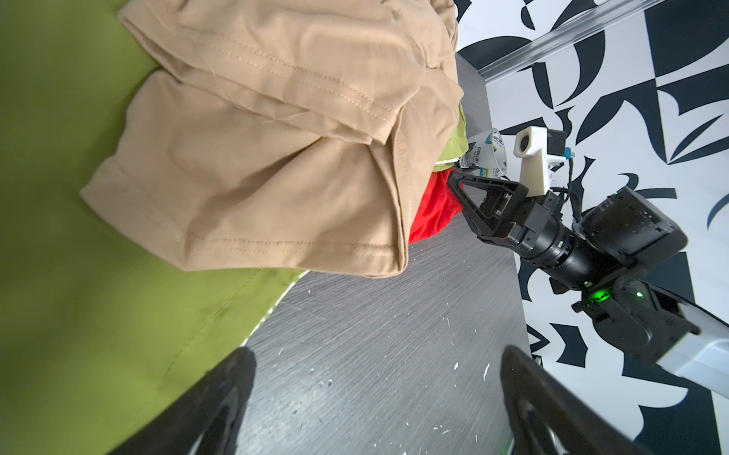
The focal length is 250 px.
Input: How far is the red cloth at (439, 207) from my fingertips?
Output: 23.6 cm.
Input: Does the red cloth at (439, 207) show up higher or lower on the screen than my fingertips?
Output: Higher.
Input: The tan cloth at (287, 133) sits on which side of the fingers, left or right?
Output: Left.
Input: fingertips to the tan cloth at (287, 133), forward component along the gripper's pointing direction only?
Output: 9.2 cm.
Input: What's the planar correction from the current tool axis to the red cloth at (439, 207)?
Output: Right by 8.3 cm / down by 3.9 cm.
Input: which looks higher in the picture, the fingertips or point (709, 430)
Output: The fingertips.
